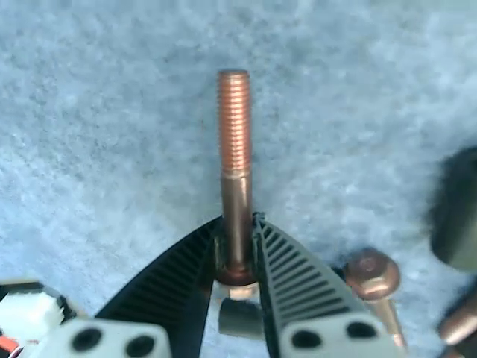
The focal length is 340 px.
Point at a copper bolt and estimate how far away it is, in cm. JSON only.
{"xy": [234, 82], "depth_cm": 9.5}
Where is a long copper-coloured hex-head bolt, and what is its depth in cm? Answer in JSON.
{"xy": [371, 272], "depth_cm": 12.1}
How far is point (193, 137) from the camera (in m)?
0.120
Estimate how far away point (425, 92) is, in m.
0.091
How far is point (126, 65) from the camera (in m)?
0.110
